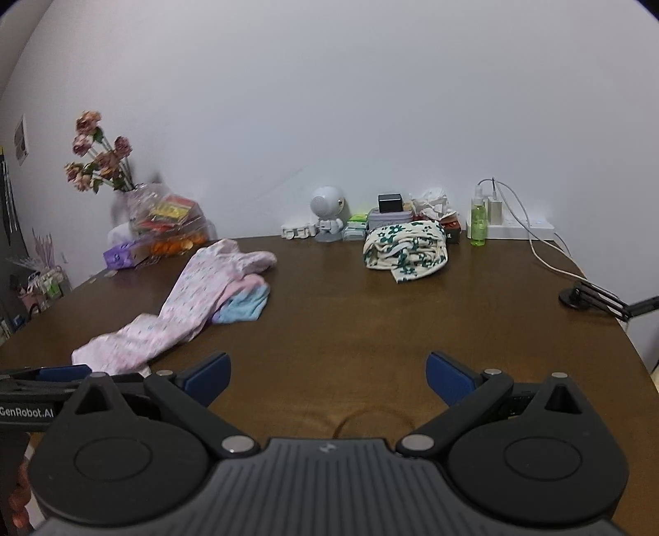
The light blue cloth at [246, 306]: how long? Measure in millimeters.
93 mm
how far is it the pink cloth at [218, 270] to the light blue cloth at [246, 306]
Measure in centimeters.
9.8 cm
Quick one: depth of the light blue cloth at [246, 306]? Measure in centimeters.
48.8 cm
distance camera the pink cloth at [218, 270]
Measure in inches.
20.9 in
